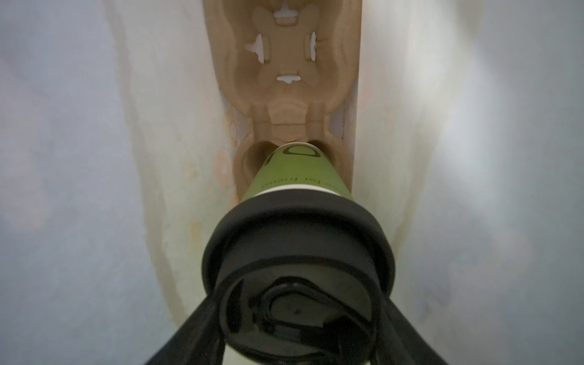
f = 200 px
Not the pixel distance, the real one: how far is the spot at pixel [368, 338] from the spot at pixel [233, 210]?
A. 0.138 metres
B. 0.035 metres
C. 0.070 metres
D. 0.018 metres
C. 0.070 metres
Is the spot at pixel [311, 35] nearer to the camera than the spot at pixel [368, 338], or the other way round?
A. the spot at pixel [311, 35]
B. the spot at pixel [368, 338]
B. the spot at pixel [368, 338]
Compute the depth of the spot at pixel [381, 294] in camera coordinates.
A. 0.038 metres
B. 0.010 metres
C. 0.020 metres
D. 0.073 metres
D. 0.073 metres
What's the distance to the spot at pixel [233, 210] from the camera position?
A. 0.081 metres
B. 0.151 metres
A. 0.081 metres
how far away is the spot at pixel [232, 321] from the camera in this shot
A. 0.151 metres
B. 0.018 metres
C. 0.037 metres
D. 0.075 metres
D. 0.075 metres
